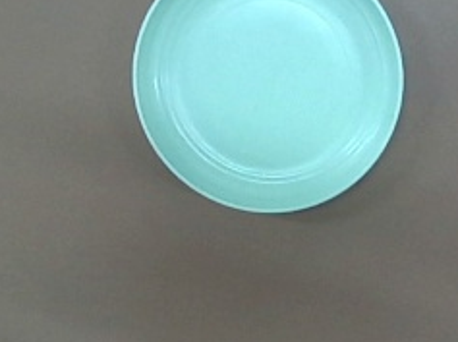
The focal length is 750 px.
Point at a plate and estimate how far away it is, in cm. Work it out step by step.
Position in the image: (269, 70)
Edges: (134, 77), (402, 77)
Size in pixels = 402 - 134 = 268 px
Real size ~ 19.6 cm
Depth = focal length * real size / size in pixels = 750 * 19.6 / 268 = 54.9 cm
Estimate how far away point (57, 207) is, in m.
0.599
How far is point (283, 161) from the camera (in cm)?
57.3
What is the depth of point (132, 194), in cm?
59.3
